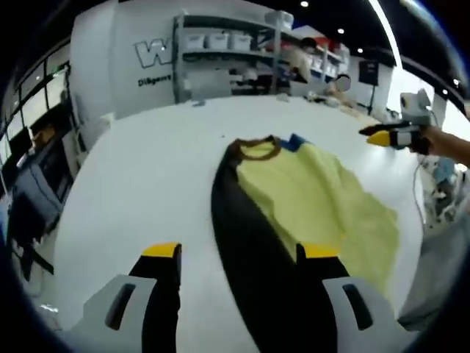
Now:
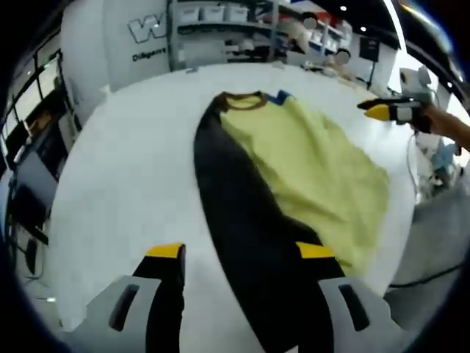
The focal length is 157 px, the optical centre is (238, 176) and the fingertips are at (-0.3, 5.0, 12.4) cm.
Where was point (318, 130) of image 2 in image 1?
[331, 178]
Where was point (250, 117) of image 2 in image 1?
[264, 168]
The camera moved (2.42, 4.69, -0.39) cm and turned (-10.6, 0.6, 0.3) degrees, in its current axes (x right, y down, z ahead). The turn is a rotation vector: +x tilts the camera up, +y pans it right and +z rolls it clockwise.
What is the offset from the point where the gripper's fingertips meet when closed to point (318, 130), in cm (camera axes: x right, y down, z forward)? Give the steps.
In image 1: (331, 178)
Lens distortion: too large to triangulate
Depth by eye ≈ 27.3 cm
Right of the camera ≈ 15.8 cm
Down from the camera ≈ -9.2 cm
Offset = (right, down, depth) − fingertips = (15.8, -9.2, 27.3) − (-0.3, 5.0, 12.4) = (16.1, -14.2, 14.9) cm
Between the fingers? no
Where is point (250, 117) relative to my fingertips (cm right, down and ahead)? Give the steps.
In image 1: (264, 168)
Lens distortion: too large to triangulate
Depth by eye ≈ 31.4 cm
Right of the camera ≈ 2.4 cm
Down from the camera ≈ -12.6 cm
Offset = (right, down, depth) − fingertips = (2.4, -12.6, 31.4) − (-0.3, 5.0, 12.4) = (2.7, -17.6, 19.0) cm
Between the fingers? no
